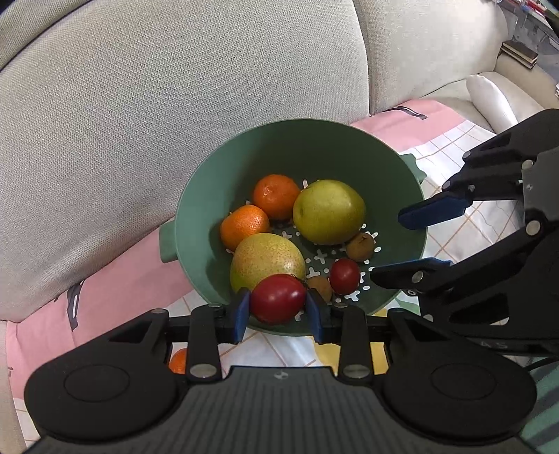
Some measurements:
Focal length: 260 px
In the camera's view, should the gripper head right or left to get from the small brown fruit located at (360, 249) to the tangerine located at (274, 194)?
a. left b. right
a. left
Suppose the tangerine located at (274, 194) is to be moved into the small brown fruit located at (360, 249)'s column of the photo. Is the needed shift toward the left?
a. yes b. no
b. no
